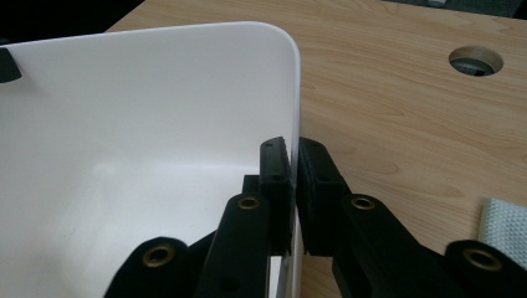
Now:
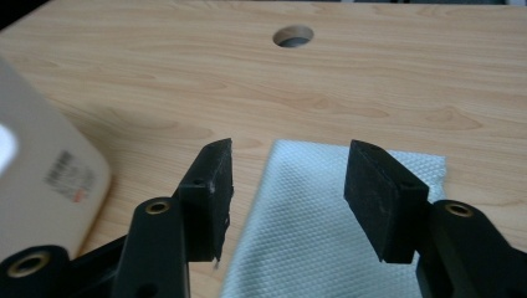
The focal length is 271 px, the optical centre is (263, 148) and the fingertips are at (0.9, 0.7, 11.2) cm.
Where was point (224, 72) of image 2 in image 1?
[397, 95]
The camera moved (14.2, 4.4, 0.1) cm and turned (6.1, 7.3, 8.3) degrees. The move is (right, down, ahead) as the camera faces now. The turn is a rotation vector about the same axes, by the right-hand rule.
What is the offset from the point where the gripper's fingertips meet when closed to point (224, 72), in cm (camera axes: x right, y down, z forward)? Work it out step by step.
Match in image 1: (397, 95)
Lens distortion: small
Without the rotation = (397, 95) rotated by (-6.1, -7.3, -8.3) degrees = (348, 111)
Disparity in x = 348 - 224 = 124 px
Pixels from centre = 348 - 263 = 85 px
Depth = (focal length · move right - pixels from centre · move ahead) / disparity = (271 · 14.2 - 85 · 0.1) / 124 = (3848.2 - 8.5) / 124 = 3839.7 / 124 = 31.0 cm
Right of the camera = (x - centre x) · depth / focal length = (224 - 263) · 31.0 / 271 = -4.5 cm
Down from the camera = (y - centre y) · depth / focal length = (72 - 148) · 31.0 / 271 = -8.7 cm
Offset = (right, down, depth) - fingertips = (-4.5, -8.7, 31.0) - (0.9, 0.7, 11.2) = (-5.4, -9.4, 19.8) cm
Would closing now pinch that exact spot? no
